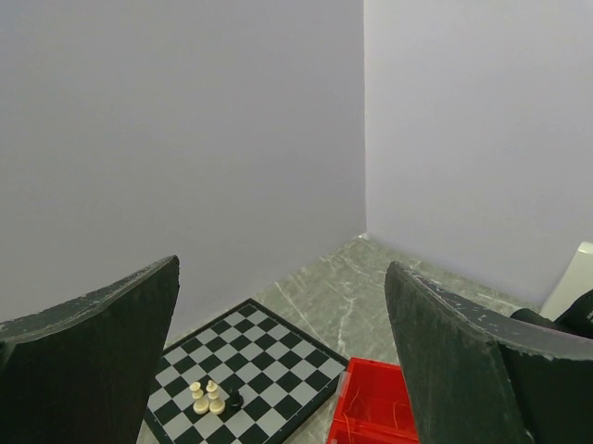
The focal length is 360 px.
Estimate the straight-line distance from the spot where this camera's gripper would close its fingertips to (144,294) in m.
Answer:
0.055

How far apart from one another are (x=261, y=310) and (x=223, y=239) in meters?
0.181

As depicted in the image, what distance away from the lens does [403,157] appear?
3.092ft

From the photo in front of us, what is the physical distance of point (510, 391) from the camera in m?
0.062

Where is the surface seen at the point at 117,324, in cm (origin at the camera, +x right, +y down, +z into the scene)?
(-4.8, 2.7, 9.8)

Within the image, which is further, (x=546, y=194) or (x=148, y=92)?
(x=546, y=194)

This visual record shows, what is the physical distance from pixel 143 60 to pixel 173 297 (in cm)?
58.7

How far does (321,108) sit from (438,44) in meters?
0.287

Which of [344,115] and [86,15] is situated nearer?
[86,15]

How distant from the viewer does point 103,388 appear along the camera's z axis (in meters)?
0.091

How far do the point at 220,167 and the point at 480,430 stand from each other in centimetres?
72.0

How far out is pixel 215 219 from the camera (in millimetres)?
776

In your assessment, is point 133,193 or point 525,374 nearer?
point 525,374

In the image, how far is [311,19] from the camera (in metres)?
0.792

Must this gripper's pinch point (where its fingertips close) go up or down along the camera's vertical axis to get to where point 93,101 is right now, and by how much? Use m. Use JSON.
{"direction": "up", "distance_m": 0.214}

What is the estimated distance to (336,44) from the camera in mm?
856

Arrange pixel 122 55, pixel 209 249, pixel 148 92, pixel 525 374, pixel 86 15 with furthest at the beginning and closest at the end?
pixel 209 249 > pixel 148 92 > pixel 122 55 > pixel 86 15 > pixel 525 374

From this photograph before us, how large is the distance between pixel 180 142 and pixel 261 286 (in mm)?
411

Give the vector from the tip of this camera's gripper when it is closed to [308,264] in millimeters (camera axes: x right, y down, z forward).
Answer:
(41, 92, 857)

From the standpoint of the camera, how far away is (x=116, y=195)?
634mm

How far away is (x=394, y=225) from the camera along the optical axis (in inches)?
41.16

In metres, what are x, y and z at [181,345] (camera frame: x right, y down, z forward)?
(-0.232, 0.247, 0.735)

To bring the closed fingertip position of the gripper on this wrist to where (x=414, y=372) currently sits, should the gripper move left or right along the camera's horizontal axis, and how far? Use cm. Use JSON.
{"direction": "right", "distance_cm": 4.3}

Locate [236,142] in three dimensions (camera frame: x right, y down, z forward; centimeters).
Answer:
(-12.2, -17.1, 75.8)

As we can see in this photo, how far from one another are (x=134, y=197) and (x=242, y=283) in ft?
1.094

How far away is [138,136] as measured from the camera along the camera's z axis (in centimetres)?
63.0

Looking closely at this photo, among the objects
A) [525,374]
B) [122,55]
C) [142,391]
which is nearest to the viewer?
[525,374]
